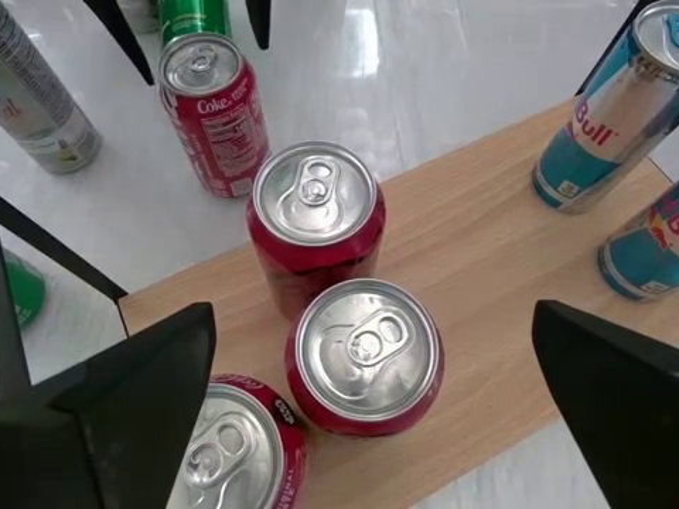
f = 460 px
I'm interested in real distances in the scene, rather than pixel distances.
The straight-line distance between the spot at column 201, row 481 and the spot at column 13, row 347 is eighty-five millimetres.
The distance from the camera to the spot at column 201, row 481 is one hundred sixty millimetres.
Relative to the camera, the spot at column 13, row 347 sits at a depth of one hundred sixty-five millimetres.
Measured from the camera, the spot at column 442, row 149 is four hundred thirteen millimetres away.
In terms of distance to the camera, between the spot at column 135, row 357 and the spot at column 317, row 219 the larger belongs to the spot at column 317, row 219.
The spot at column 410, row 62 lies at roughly four hundred fifty-five millimetres from the camera.
